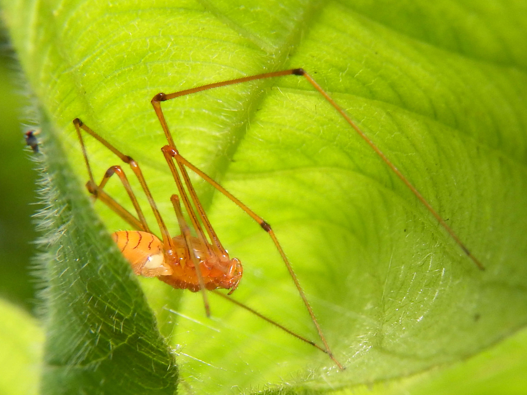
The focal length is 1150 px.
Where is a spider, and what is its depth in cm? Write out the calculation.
Pixel: (202, 240)
Opposite edges: (27, 143), (482, 269)
Span in the image = √((482 − 27)² + (269 − 143)²) = 472 px
Physical span ≈ 3.3 cm
Depth = focal length × physical span / span in the image = 1150 × 3.3 / 472 = 8.0 cm
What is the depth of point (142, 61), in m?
0.06
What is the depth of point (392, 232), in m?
0.06
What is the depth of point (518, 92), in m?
0.06
